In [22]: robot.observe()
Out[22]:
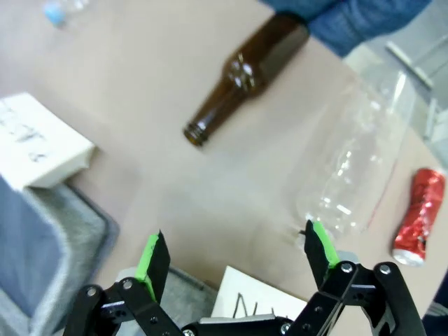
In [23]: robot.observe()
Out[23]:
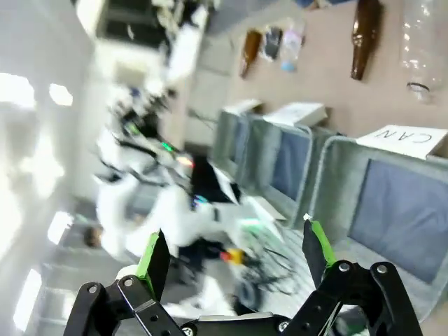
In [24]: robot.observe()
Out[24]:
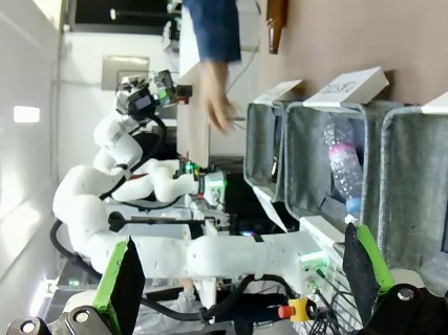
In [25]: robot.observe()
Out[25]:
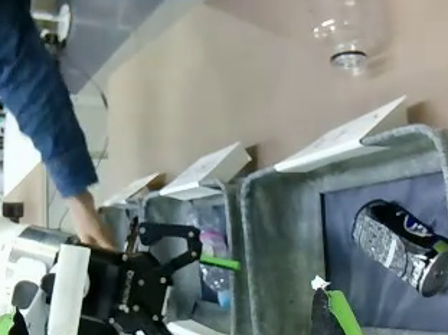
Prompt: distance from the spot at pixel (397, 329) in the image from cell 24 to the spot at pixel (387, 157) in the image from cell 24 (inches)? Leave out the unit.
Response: 13.8

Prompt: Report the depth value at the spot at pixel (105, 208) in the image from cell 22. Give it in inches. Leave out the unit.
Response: 11.1

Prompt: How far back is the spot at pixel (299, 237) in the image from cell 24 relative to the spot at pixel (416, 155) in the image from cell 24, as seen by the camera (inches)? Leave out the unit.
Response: 19.6

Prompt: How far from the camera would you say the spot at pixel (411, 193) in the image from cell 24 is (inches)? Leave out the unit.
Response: 16.4

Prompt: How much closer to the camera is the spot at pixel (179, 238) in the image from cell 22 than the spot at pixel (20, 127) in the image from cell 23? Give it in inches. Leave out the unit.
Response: 76.5

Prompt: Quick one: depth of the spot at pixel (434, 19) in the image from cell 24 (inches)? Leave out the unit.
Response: 16.4

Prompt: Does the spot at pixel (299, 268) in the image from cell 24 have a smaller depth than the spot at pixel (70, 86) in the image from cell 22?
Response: no

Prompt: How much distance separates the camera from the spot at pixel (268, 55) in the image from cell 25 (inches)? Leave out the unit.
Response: 28.7

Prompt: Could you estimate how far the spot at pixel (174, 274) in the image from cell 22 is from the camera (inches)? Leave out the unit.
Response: 10.4

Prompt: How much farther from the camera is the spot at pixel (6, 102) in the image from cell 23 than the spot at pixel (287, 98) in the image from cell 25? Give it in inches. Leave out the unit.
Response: 46.1

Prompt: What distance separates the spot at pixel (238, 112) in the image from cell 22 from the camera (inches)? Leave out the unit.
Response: 11.6

